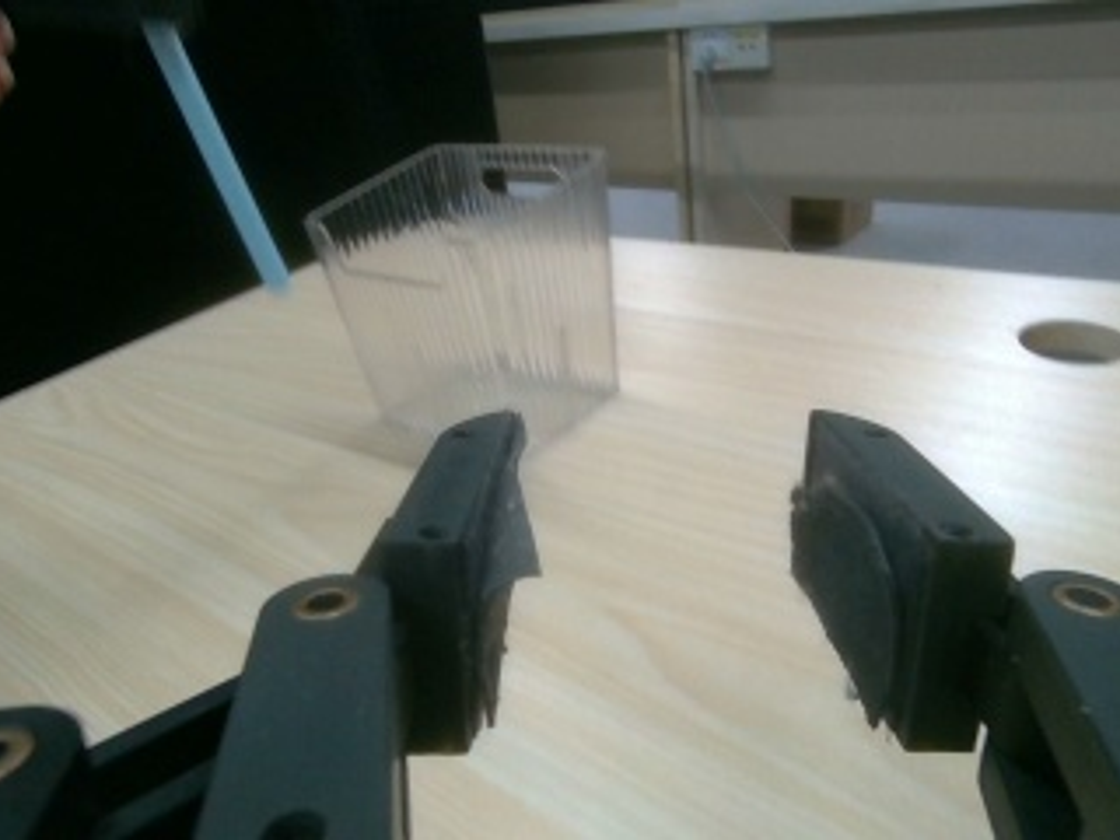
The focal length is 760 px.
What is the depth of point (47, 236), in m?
0.764
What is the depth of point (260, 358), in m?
0.463
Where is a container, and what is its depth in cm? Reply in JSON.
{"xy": [463, 246], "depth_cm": 27.6}
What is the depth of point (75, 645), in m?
0.274
